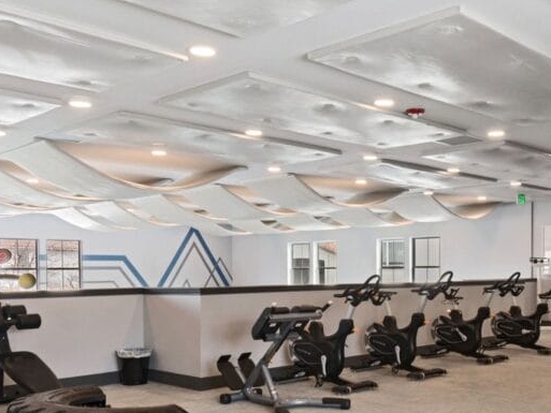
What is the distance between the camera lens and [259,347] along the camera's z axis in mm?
7598

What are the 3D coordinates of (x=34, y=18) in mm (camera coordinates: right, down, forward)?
(-1502, -1184, 4970)

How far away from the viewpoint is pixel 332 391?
695 centimetres

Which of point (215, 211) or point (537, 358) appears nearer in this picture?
point (537, 358)

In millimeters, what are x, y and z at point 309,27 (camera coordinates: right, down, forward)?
(275, -1223, 5017)

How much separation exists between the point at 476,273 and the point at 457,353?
6.67 m

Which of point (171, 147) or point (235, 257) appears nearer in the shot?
point (171, 147)

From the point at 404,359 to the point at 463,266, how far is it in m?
8.60

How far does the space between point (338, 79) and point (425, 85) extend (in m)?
0.76

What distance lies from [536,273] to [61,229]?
40.5 ft

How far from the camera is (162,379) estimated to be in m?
7.48

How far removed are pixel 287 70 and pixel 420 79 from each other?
1.13 meters

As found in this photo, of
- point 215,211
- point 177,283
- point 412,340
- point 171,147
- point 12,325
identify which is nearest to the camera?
point 12,325

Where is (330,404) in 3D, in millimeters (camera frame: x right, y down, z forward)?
(511, 1795, 6140)

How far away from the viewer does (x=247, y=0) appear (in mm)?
4499

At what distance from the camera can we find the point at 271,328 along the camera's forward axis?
6.20 meters

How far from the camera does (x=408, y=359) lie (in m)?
7.76

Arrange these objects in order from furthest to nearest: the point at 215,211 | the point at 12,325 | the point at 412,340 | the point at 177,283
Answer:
the point at 177,283
the point at 215,211
the point at 412,340
the point at 12,325

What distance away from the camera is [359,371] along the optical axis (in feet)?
26.5

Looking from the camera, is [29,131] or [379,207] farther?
[379,207]

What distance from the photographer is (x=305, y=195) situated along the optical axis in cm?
1255

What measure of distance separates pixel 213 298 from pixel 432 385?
2.47m

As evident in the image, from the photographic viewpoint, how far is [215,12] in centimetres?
471
